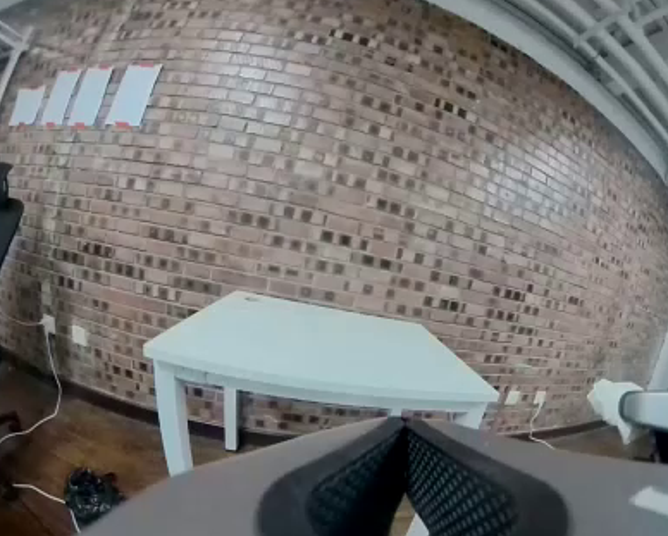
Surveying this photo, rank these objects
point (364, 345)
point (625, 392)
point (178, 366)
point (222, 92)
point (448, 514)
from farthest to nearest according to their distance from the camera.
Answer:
point (222, 92) > point (364, 345) > point (178, 366) > point (625, 392) > point (448, 514)

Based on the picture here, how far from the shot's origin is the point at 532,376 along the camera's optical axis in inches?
45.94

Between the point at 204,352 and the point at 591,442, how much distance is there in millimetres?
2591

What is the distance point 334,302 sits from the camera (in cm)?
109.0

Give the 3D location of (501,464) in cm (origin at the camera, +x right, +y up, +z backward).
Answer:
(4.3, -5.5, -4.9)

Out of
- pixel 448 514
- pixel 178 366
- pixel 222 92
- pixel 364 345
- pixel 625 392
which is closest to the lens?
pixel 448 514

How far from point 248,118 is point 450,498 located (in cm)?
124.9

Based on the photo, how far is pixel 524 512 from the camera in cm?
2.9

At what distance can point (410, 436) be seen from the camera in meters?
0.09

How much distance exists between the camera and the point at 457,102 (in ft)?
3.42

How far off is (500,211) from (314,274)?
3.072 feet

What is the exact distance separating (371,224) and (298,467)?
1050 millimetres

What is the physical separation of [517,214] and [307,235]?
40.65 inches

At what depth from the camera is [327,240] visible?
42.13 inches

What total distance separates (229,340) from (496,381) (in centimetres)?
134.3

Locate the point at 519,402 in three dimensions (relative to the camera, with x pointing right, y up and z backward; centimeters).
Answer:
(108.8, -82.4, -117.7)

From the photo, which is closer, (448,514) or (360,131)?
(448,514)

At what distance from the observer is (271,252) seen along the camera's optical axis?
1.06 m

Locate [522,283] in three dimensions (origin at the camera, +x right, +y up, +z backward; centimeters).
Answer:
(97.6, -6.9, -111.8)

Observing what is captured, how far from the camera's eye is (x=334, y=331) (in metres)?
0.79

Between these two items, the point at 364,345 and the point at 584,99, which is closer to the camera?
the point at 364,345

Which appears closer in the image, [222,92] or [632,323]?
[222,92]

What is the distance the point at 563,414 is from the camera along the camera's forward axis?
1.21 meters
